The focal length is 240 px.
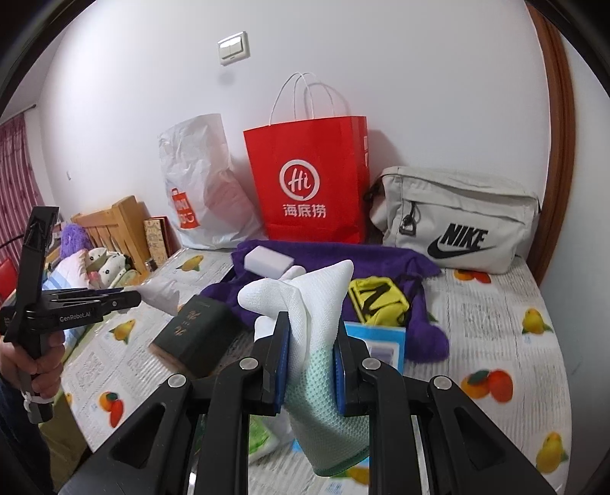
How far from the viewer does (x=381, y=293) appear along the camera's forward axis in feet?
1.124

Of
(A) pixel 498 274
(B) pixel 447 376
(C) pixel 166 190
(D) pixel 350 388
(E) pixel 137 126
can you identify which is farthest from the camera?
(E) pixel 137 126

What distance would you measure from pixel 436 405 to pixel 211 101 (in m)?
0.737

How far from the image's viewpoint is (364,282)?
368 mm

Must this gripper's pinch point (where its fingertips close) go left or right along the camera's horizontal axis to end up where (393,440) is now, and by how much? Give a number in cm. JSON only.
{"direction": "right", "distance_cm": 2.0}

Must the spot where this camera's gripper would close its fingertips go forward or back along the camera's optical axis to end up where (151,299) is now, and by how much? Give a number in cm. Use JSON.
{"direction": "forward", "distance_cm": 8.7}

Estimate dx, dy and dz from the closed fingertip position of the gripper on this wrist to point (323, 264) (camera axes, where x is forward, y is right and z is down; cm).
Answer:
(33.0, 2.6, -2.5)

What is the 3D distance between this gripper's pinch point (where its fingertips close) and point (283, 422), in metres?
0.182

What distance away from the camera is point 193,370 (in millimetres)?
249

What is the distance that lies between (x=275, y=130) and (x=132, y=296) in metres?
0.374

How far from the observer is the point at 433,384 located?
0.205ft

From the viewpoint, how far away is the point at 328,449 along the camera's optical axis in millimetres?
79

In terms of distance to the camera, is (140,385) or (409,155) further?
(409,155)

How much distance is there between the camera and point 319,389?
83 mm

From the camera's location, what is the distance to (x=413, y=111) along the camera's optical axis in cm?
39.4

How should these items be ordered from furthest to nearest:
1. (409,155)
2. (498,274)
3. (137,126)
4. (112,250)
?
(112,250)
(137,126)
(409,155)
(498,274)

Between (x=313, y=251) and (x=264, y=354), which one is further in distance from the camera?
(x=313, y=251)

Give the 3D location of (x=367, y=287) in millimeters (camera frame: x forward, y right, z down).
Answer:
(363, 92, 46)

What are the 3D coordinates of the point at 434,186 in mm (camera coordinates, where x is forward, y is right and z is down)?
(362, 221, -128)

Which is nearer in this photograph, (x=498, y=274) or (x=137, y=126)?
(x=498, y=274)

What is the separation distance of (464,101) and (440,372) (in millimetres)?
518

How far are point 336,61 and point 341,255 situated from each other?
0.434 meters

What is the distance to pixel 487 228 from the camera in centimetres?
33.4

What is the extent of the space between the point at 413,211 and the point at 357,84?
0.999 feet

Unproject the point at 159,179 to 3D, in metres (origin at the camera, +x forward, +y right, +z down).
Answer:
(0.729, -0.575, -0.305)

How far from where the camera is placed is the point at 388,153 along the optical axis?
46.7 centimetres

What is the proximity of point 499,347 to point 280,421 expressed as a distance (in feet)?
1.048
